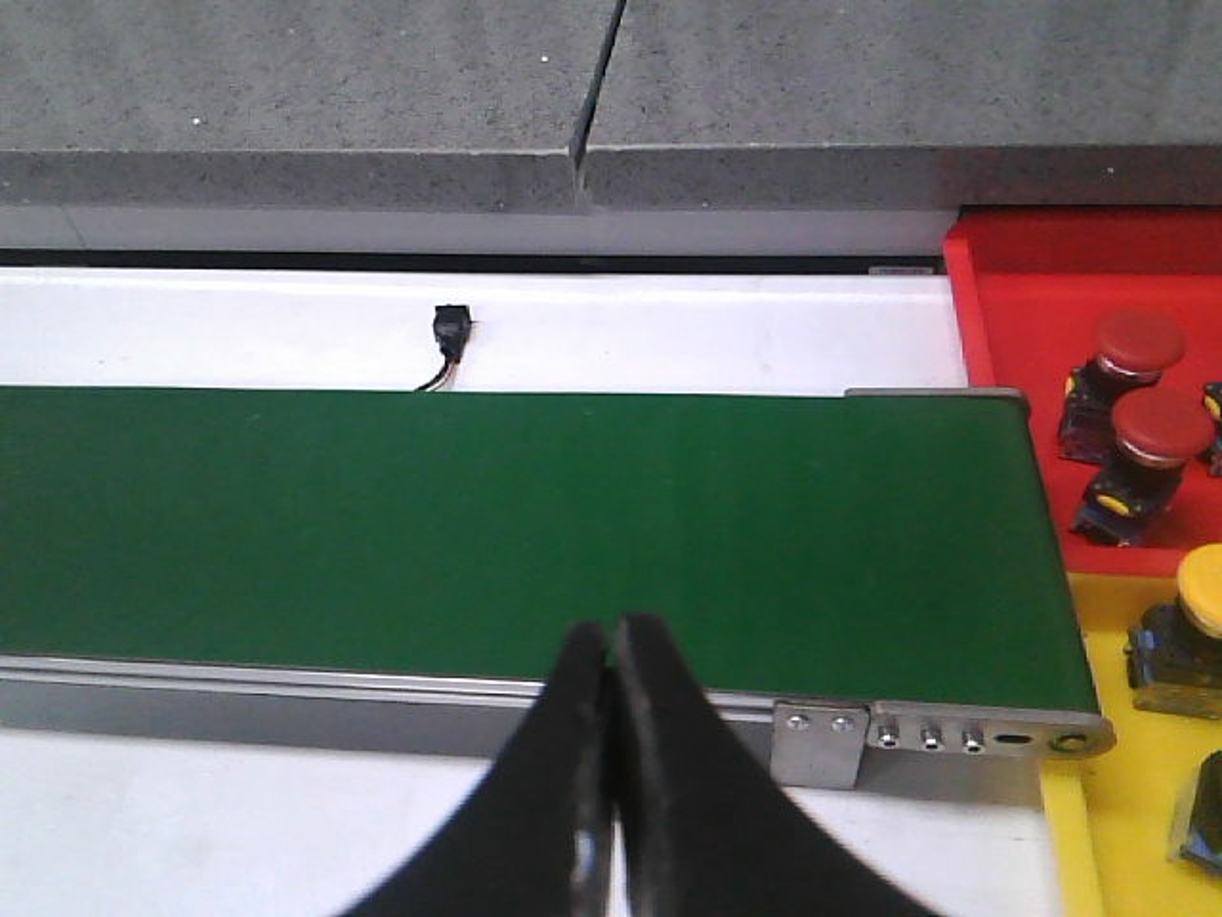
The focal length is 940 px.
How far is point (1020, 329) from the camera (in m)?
0.540
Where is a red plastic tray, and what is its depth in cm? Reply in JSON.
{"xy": [1037, 276], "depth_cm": 56.5}
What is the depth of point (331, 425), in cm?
44.7
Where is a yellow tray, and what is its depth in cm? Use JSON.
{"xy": [1110, 803], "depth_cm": 36.4}
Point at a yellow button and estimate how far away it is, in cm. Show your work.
Location: (1198, 574)
Edges: (1199, 547), (1199, 627)
Apparent size = 627 - 547 = 80 px
Physical size ≈ 3.1 cm
Distance = focal length × physical size / apparent size = 940 × 3.1 / 80 = 36.4 cm
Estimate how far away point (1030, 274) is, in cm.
56.6
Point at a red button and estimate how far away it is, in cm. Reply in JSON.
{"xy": [1142, 342], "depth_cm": 42.0}
